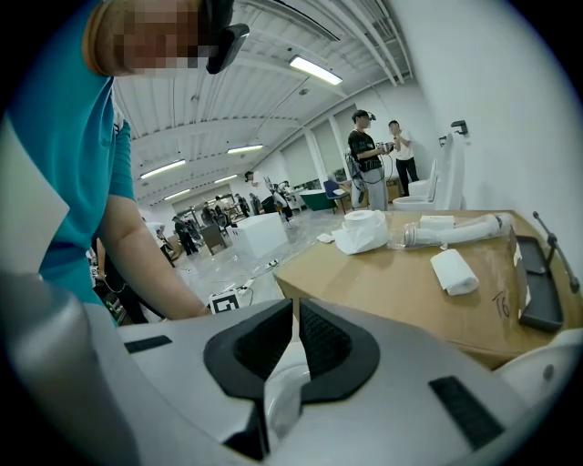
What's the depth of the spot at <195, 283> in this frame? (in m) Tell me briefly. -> 2.01 meters.
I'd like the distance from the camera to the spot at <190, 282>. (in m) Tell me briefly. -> About 2.10 meters.
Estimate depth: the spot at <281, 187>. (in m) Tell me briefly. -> About 4.39 meters.
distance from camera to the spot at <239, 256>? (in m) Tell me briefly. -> Close to 2.66 meters.
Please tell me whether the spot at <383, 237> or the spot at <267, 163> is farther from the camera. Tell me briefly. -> I'd go with the spot at <267, 163>.
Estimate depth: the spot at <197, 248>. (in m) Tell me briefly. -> Around 3.90 meters.
